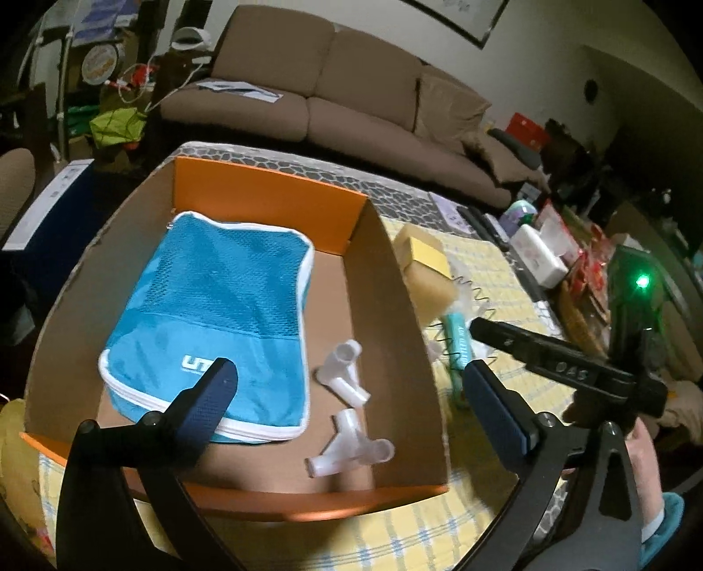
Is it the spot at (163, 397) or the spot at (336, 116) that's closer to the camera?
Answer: the spot at (163, 397)
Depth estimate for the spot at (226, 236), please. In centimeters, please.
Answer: roughly 26 cm
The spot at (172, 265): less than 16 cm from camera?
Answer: no
